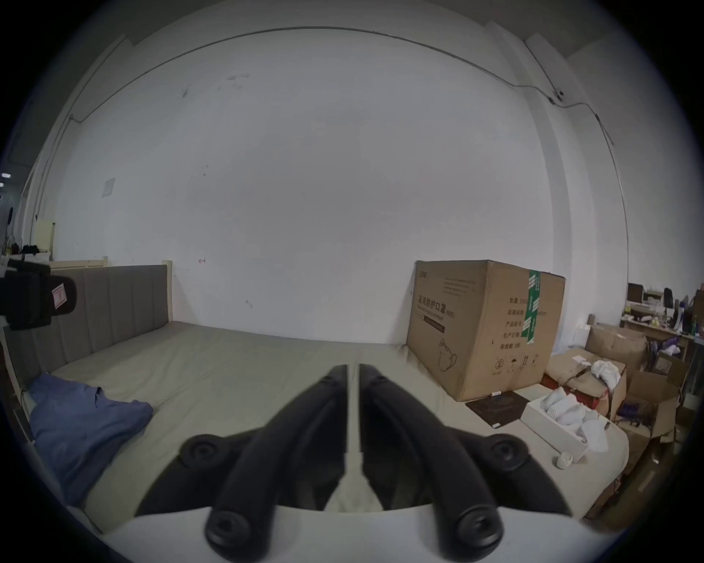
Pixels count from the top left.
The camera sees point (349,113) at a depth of 1039 mm.
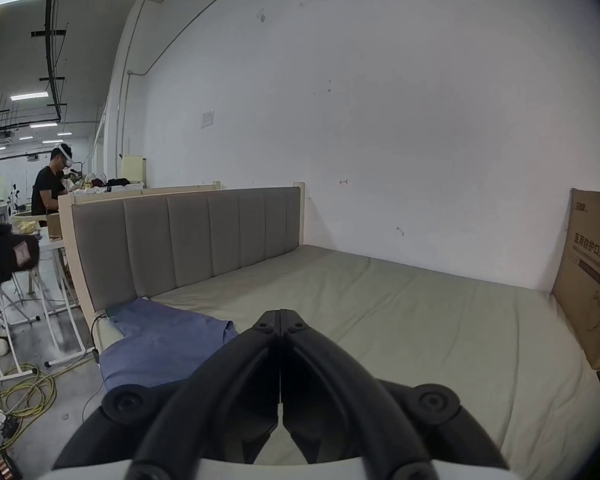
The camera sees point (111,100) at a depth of 2462 mm.
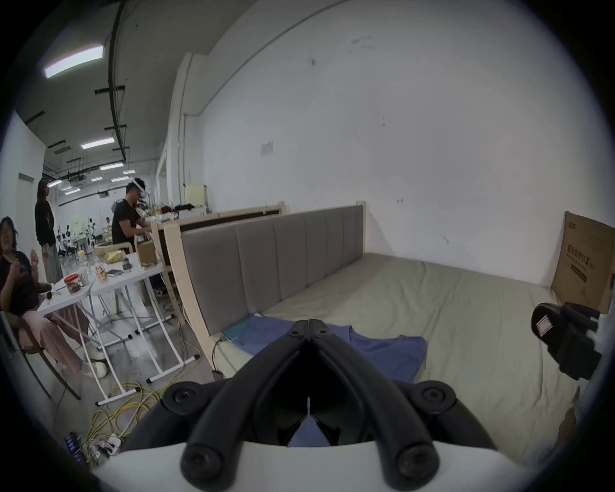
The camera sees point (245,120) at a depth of 1990 mm.
